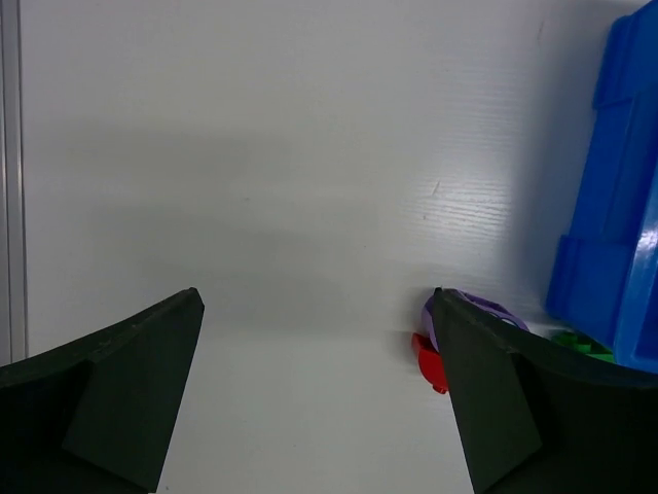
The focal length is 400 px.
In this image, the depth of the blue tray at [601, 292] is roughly 8.3 in.
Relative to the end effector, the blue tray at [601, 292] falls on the right.
